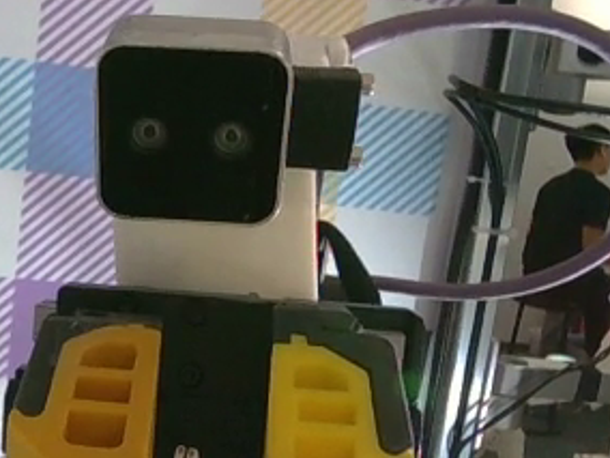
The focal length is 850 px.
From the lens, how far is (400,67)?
73.5cm

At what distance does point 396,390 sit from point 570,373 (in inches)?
25.80

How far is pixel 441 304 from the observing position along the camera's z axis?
0.756 metres

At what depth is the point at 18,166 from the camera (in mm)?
654

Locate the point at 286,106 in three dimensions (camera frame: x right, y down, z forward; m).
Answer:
(-0.004, -0.026, 0.185)

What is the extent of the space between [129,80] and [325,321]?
2.71 inches

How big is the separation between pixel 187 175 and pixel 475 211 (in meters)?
0.573

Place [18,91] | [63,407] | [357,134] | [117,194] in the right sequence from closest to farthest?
[63,407], [117,194], [18,91], [357,134]

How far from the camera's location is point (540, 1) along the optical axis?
0.733 m

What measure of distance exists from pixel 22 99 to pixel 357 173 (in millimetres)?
286

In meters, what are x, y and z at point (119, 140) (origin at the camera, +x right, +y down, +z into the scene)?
(-0.042, -0.020, 0.187)

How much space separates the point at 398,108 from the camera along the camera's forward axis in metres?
0.740

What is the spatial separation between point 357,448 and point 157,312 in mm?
65

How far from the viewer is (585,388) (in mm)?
792

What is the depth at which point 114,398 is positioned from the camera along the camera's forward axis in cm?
16.0

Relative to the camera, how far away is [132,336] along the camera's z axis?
0.174m

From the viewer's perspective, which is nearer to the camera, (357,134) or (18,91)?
(18,91)

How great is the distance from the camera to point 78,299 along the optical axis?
0.635ft

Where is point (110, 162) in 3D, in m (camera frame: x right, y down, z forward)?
(-0.044, -0.015, 0.189)

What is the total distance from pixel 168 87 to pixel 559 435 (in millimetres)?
1294

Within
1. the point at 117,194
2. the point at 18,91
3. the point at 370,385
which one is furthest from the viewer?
the point at 18,91

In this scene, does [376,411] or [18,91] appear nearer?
[376,411]

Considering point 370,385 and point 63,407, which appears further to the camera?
point 370,385
